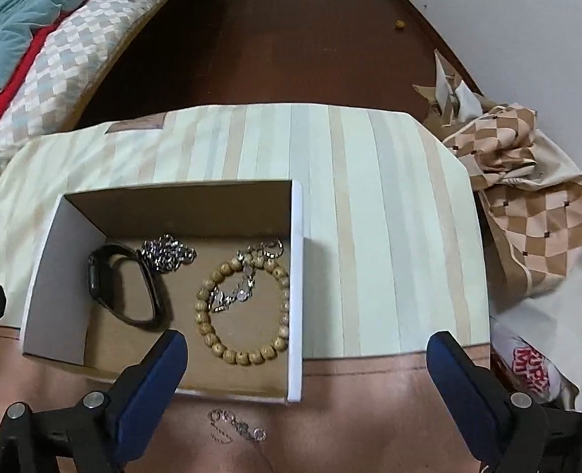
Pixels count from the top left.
Operator: What's the distance to pixel [384, 18] from the camera position (m)?
Robot: ~1.307 meters
Operator: Could you check if pixel [426, 183] is closer to the camera than 0.3 meters? True or false?
Robot: true
Operator: Need to know the nearer one: pixel [199, 400] or pixel [340, 23].
Robot: pixel [199, 400]
Operator: Judging by depth only, is pixel [271, 46] nearer to the viewer than pixel [398, 372]? True or false?
Robot: false
Operator: How far away from the viewer does pixel [508, 167] sit (m)?
Robot: ~0.506 meters
Operator: Please determine how far apart pixel [384, 18] and pixel [340, 23] are. (Unit: m)
Robot: ~0.279 meters
